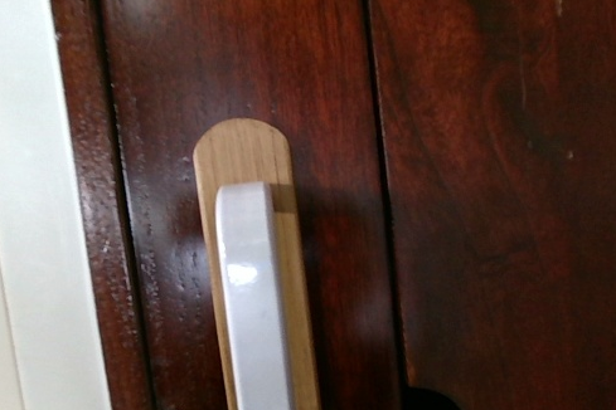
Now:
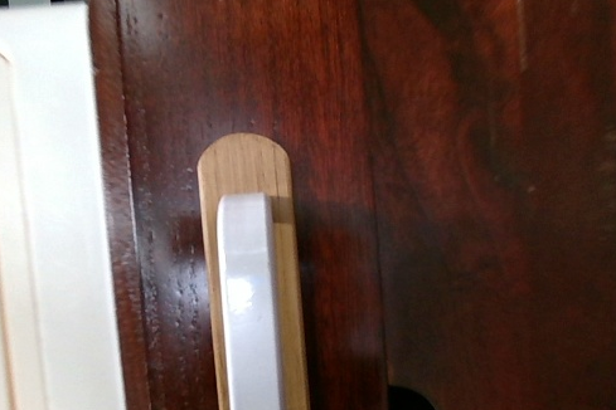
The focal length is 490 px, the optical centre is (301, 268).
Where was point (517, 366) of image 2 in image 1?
[556, 361]
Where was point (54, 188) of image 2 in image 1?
[20, 174]
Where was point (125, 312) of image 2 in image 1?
[107, 314]
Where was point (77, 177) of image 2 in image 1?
[45, 162]
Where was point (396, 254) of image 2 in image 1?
[414, 237]
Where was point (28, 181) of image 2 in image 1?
out of view
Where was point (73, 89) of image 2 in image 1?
[36, 60]
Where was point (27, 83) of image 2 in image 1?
out of view
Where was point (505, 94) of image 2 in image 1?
[538, 45]
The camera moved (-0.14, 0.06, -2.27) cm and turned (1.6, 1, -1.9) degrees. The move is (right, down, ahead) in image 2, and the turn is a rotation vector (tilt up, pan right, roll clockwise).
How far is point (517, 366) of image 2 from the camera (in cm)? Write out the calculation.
Same point in image 1: (556, 361)
Lens distortion: small
Corrected for the turn = (556, 361) rotated by (-1.6, -1, 1.9) degrees = (543, 383)
Parallax in x = 543 - 517 = 26 px
Pixels from centre = 543 - 301 = 242 px
Depth = (focal length * move right - pixels from centre * move ahead) / parallax = (490 * (-0.14) - 242 * (-2.27)) / 26 = (-68.6 - (-549.34)) / 26 = 480.74 / 26 = 18.5 cm
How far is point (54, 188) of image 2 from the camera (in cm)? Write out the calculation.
Same point in image 1: (20, 174)
Lens distortion: small
Corrected for the turn = (20, 174) rotated by (-1.6, -1, 1.9) degrees = (13, 178)
Parallax in x = 13 - 54 = -41 px
Pixels from centre = 13 - 301 = -288 px
Depth = (focal length * move right - pixels from centre * move ahead) / parallax = (490 * (-0.14) - (-288) * (-2.27)) / (-41) = (-68.6 - 653.76) / (-41) = -722.36 / (-41) = 17.6 cm
